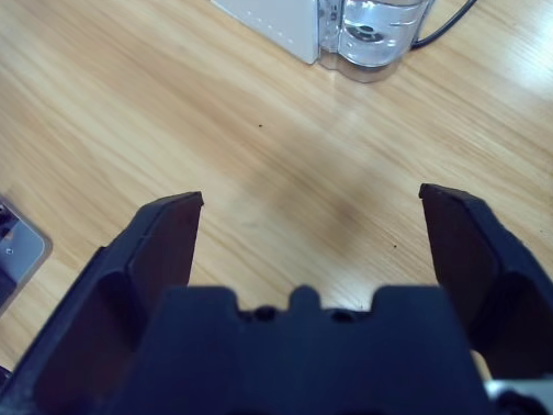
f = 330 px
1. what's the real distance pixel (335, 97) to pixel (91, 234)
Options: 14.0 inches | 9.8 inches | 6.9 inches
9.8 inches
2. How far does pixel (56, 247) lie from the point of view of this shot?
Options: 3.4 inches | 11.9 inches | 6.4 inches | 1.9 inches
11.9 inches
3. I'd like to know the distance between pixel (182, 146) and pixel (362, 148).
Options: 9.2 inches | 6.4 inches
6.4 inches
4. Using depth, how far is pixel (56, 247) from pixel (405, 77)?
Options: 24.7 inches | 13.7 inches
13.7 inches
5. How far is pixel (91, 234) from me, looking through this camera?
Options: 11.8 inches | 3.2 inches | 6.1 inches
11.8 inches
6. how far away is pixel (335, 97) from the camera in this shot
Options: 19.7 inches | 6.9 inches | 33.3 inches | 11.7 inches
11.7 inches
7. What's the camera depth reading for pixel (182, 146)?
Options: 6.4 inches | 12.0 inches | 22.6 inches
12.0 inches
